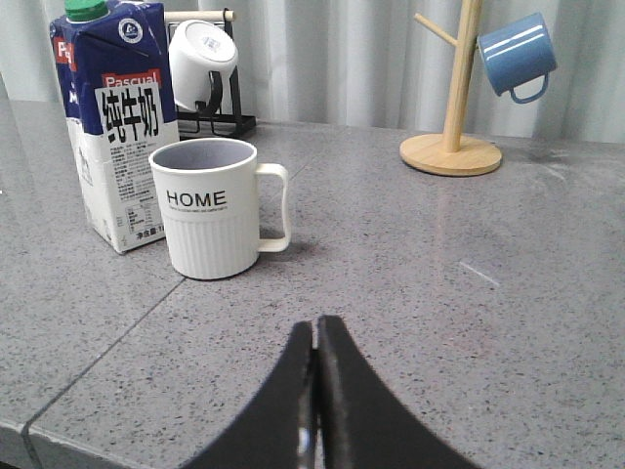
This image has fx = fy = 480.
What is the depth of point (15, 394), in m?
0.29
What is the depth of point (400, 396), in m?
0.28
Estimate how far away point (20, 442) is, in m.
0.27
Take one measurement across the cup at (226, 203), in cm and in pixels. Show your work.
Real size ≈ 11.4 cm
Edge pixels: (212, 137), (240, 270)
Apparent size = sqrt((240 - 212)^2 + (270 - 137)^2) = 136 px
